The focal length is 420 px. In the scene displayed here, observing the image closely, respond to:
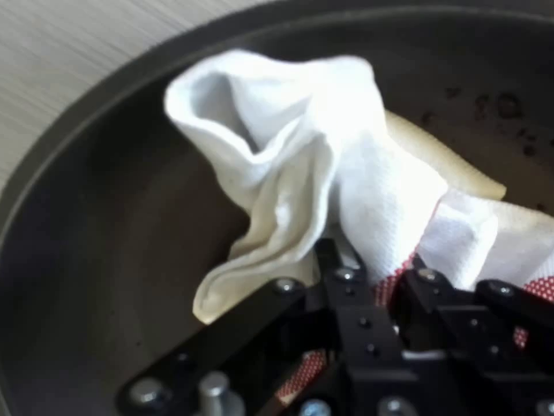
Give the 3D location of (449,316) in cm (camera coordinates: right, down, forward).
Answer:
(4.2, 2.6, 10.3)

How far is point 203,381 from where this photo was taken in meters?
0.09

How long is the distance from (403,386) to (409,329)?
0.06 metres

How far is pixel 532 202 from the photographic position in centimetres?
16.9

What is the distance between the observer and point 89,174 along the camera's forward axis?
0.537 ft

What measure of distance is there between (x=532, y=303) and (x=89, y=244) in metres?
0.16

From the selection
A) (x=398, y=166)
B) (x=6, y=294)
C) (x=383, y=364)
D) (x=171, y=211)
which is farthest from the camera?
(x=171, y=211)

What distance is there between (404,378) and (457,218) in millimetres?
82

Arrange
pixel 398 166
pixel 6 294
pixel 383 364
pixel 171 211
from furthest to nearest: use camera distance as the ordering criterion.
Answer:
pixel 171 211
pixel 6 294
pixel 398 166
pixel 383 364

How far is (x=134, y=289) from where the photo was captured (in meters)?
0.20

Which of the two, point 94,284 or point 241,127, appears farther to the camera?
point 94,284

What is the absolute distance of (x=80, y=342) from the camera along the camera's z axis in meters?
0.19

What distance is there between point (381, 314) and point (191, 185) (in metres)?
0.11

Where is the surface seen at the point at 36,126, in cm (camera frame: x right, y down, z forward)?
(-10.0, -3.4, 17.7)

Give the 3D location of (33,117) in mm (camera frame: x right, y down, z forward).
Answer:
(-100, -37, 175)

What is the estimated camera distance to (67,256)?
17.6 centimetres

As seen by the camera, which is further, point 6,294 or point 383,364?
point 6,294

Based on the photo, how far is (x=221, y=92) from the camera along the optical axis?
0.14 metres

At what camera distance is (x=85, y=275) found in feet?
0.61

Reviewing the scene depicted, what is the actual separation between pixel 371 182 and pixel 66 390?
0.533ft

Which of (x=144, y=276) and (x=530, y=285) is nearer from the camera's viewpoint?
(x=530, y=285)

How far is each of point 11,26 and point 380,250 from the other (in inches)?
6.20

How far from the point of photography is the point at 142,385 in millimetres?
83
